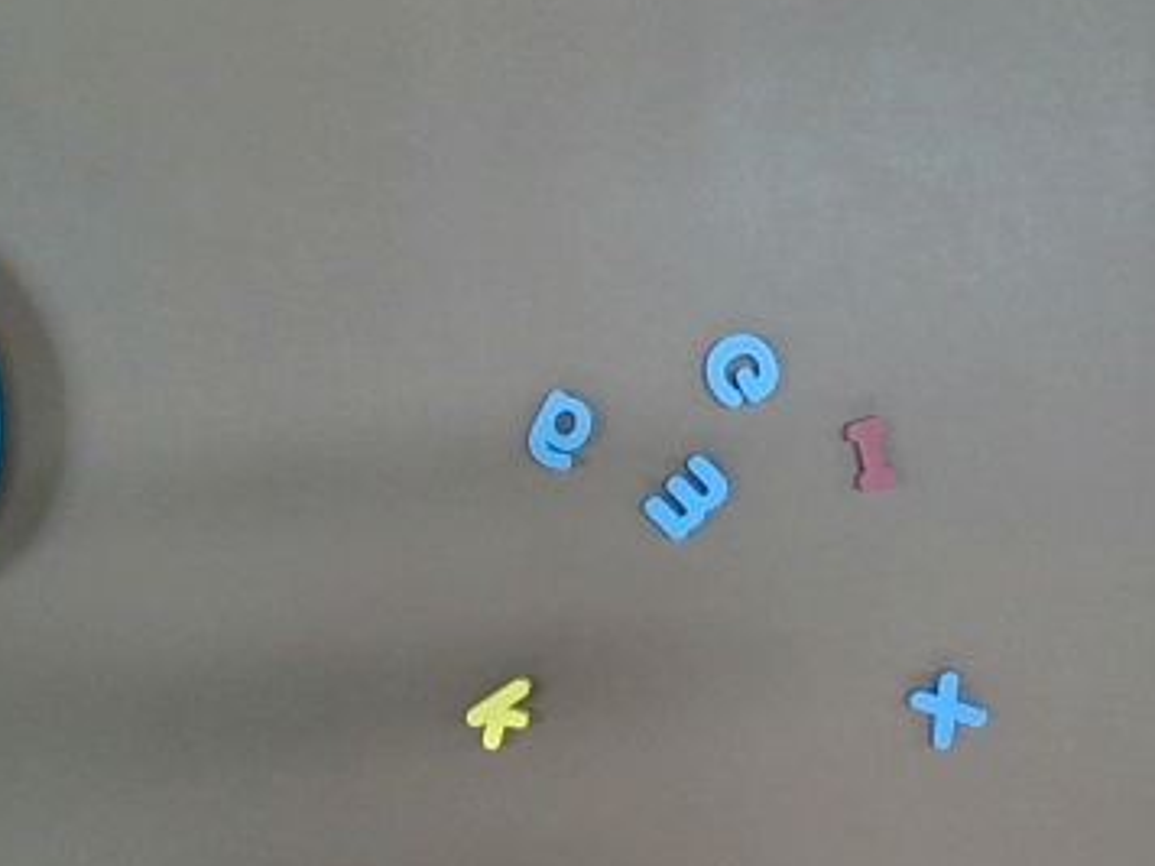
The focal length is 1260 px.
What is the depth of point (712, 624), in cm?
58.4
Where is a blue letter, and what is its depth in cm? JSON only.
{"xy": [686, 504], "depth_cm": 56.8}
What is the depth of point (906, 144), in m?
0.549
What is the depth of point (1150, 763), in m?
0.604
